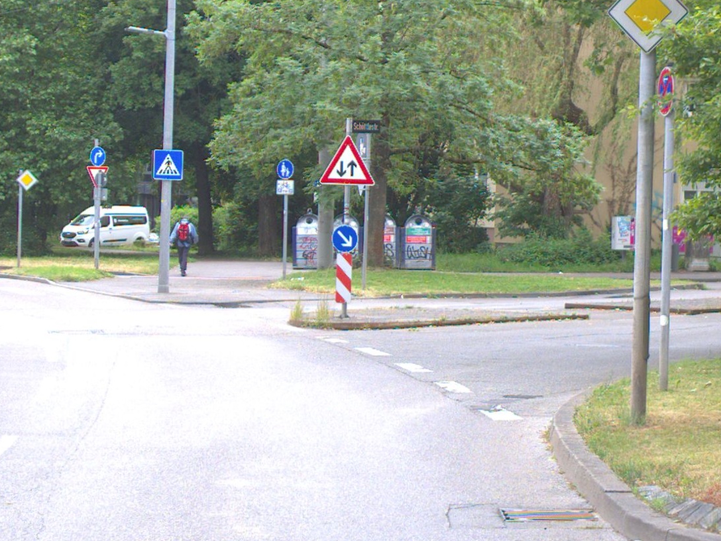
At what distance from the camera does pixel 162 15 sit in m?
78.2

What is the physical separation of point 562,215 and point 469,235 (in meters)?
6.85

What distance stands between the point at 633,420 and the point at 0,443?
457 cm

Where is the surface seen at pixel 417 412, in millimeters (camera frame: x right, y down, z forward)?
(474, 1178, 18982)

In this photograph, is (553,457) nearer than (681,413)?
Yes

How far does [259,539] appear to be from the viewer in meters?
11.1

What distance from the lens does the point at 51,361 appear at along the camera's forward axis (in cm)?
2490

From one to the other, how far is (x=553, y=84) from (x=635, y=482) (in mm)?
53903

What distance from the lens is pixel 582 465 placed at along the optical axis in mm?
14281

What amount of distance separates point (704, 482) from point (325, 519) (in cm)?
205

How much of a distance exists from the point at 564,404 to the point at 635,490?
752 cm

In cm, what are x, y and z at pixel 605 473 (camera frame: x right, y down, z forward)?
(141, 116, 1310)

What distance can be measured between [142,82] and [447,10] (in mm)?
28775

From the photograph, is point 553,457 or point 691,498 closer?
point 691,498

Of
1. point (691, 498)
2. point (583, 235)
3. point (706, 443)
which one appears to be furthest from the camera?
point (583, 235)

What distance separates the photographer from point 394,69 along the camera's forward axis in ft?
166

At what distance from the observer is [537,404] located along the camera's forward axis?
20.2m

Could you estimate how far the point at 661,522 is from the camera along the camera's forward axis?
1094cm

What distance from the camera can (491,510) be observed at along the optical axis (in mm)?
12376

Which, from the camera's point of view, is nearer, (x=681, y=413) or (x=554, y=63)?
(x=681, y=413)

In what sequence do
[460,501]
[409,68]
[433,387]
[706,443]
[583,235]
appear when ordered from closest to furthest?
[460,501] → [706,443] → [433,387] → [409,68] → [583,235]

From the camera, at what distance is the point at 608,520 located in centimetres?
1202

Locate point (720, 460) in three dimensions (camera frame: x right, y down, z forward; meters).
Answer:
(2.10, 1.10, 13.29)
